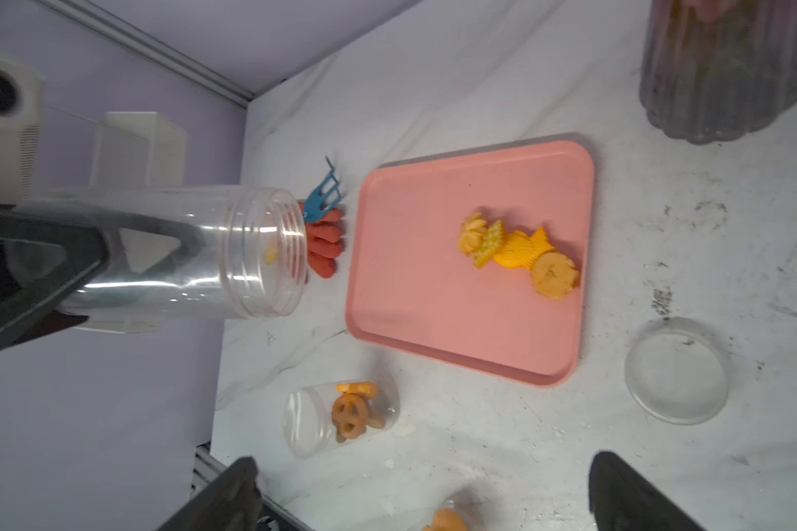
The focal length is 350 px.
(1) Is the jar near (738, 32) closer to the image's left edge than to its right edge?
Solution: no
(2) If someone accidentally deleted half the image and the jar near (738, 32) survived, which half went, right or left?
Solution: left
